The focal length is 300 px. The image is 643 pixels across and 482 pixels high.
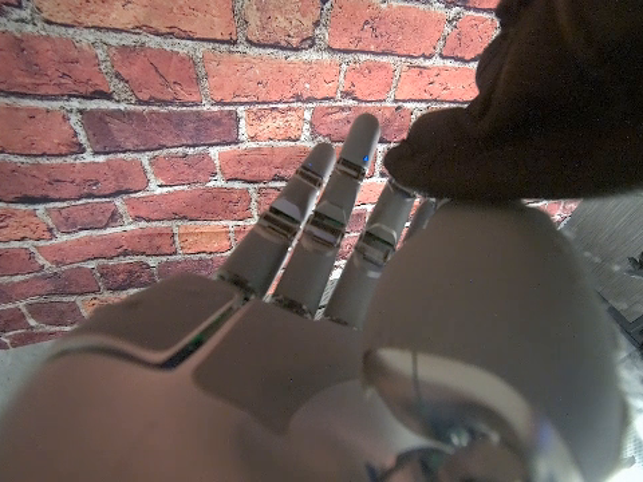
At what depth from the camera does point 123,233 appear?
0.562 meters

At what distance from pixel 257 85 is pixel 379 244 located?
0.399m

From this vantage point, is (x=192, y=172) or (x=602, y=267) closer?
(x=192, y=172)

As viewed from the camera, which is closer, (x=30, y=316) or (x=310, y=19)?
(x=310, y=19)

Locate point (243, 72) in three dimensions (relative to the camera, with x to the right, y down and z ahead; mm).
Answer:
(-101, -208, 426)

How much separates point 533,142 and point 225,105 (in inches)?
17.82

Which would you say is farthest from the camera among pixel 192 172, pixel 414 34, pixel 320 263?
pixel 192 172

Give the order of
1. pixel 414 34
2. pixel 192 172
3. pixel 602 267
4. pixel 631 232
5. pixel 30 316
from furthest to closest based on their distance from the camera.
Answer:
pixel 602 267 → pixel 631 232 → pixel 30 316 → pixel 192 172 → pixel 414 34

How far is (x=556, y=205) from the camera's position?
34.10 inches

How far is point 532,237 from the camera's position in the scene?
62 millimetres

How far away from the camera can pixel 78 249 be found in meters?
0.565

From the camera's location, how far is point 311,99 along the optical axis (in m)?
0.471

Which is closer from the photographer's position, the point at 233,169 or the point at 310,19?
the point at 310,19

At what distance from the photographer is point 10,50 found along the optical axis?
0.375 metres

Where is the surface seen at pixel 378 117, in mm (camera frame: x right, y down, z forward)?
(103, -201, 521)

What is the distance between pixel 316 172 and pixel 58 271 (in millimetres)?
645

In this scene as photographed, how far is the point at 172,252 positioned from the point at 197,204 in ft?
0.380

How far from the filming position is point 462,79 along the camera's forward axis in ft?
1.653

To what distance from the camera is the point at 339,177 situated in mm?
125

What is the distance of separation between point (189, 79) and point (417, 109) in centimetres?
35.9

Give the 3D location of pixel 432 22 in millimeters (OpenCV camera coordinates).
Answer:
(163, -296, 427)

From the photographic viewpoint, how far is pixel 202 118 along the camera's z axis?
1.499 feet

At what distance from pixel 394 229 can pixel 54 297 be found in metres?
0.732
